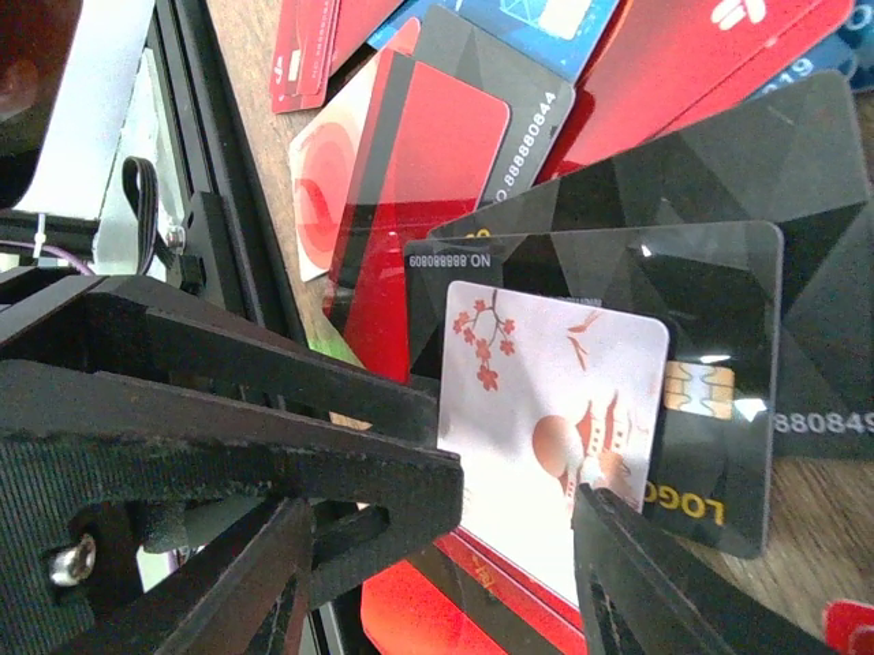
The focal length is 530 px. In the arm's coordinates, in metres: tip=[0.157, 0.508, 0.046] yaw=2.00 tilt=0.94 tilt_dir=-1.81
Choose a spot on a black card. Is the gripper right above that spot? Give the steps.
Black card: at (779, 160)
Where the gripper would land: (466, 513)
Error right in the picture ≈ 0.049 m
Error up in the picture ≈ 0.058 m
Picture right, in the arm's axes = (cos(yaw), sin(yaw)) = (cos(2.00), sin(2.00)) = (-0.416, 0.909)
Picture up, in the arm's axes = (-sin(yaw), cos(yaw)) = (-0.909, -0.416)
Move = error right × picture right + error up × picture up = 0.049 × (-0.416, 0.909) + 0.058 × (-0.909, -0.416) = (-0.073, 0.020) m
Goal = tip + move = (0.157, 0.508) + (-0.073, 0.020) = (0.084, 0.528) m
Length of the move = √((-0.073)² + 0.020²) = 0.076 m
Lined up (within 0.02 m)? 0.076 ≥ 0.02, so no
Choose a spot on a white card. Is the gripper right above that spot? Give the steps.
White card: at (551, 385)
Where the gripper would land: (466, 513)
Error right in the picture ≈ 0.006 m
Error up in the picture ≈ 0.023 m
Picture right, in the arm's axes = (cos(yaw), sin(yaw)) = (cos(2.00), sin(2.00)) = (-0.416, 0.909)
Picture up, in the arm's axes = (-sin(yaw), cos(yaw)) = (-0.909, -0.416)
Move = error right × picture right + error up × picture up = 0.006 × (-0.416, 0.909) + 0.023 × (-0.909, -0.416) = (-0.023, -0.004) m
Goal = tip + move = (0.157, 0.508) + (-0.023, -0.004) = (0.134, 0.504) m
Length of the move = √((-0.023)² + (-0.004)²) = 0.023 m
Lined up (within 0.02 m)? 0.023 ≥ 0.02, so no
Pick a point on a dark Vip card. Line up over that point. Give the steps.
Dark Vip card: at (702, 279)
Where the gripper would land: (466, 513)
Error right in the picture ≈ 0.038 m
Error up in the picture ≈ 0.041 m
Picture right, in the arm's axes = (cos(yaw), sin(yaw)) = (cos(2.00), sin(2.00)) = (-0.416, 0.909)
Picture up, in the arm's axes = (-sin(yaw), cos(yaw)) = (-0.909, -0.416)
Move = error right × picture right + error up × picture up = 0.038 × (-0.416, 0.909) + 0.041 × (-0.909, -0.416) = (-0.053, 0.017) m
Goal = tip + move = (0.157, 0.508) + (-0.053, 0.017) = (0.104, 0.525) m
Length of the move = √((-0.053)² + 0.017²) = 0.056 m
Lined up before moving (within 0.02 m)? 0.056 ≥ 0.02, so no
